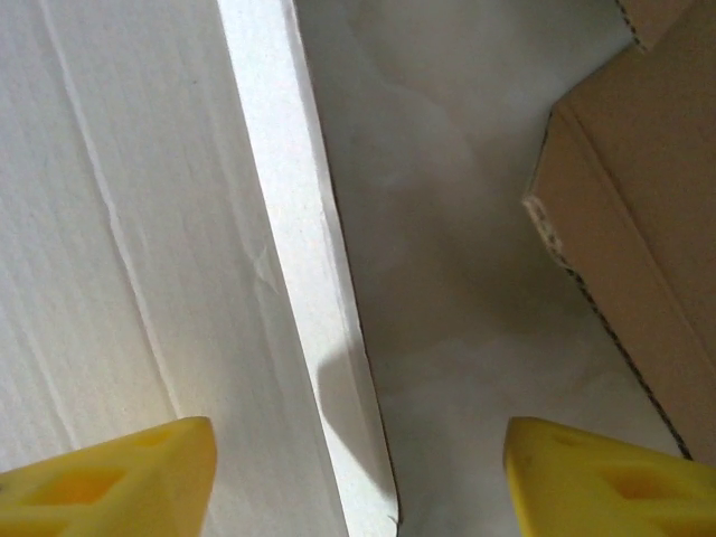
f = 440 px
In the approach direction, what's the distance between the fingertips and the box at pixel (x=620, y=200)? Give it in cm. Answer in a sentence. Along the tool axis, the box at pixel (x=620, y=200) sits beyond the tool tip by 3.3 cm.
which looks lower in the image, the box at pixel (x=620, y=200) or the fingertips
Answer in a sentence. The fingertips are lower in the image.
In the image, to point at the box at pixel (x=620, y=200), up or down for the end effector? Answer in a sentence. Judging by the wrist camera, the tool tip reaches alignment with the box at pixel (x=620, y=200) by moving up.
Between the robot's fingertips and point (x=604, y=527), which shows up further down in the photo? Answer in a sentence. Point (x=604, y=527) is further down in the photo.
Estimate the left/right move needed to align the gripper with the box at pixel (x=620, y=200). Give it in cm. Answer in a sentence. The lateral move that lines the hand up with the box at pixel (x=620, y=200) is 6.2 cm to the right.
